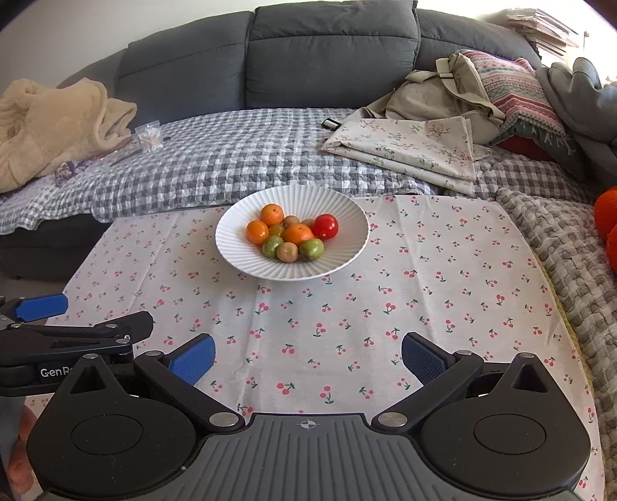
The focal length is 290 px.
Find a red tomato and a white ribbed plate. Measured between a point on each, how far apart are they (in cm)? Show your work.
Red tomato: at (326, 225), depth ≈ 39.8 cm
White ribbed plate: at (303, 200), depth ≈ 46.6 cm
Difference across the image ≈ 6.1 cm
Depth difference = 46.6 - 39.8 = 6.8 cm
Distance = √(difference across the image² + depth difference²) = √(6.1² + 6.8²) = 9.1 cm
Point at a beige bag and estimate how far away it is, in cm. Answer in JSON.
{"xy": [450, 91], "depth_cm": 58.0}
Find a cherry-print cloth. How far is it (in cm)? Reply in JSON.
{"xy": [444, 268], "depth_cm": 37.4}
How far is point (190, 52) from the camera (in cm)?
78.7
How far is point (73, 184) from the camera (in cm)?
61.7
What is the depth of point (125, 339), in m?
0.132
